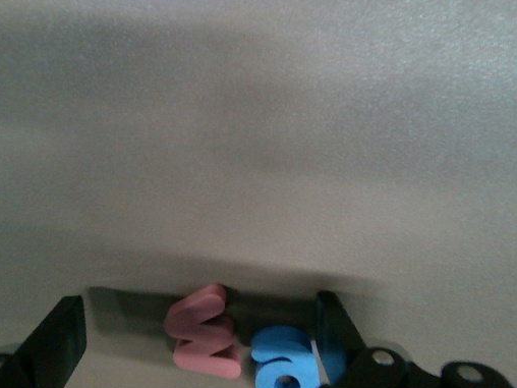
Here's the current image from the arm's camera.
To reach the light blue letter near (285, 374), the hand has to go right.
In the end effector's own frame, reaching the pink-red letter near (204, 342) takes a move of 0.2 centimetres to the right, 0.7 centimetres down and 2.0 centimetres back.
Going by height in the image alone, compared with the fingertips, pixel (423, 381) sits lower.
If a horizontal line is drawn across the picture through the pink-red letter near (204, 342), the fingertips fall above it.
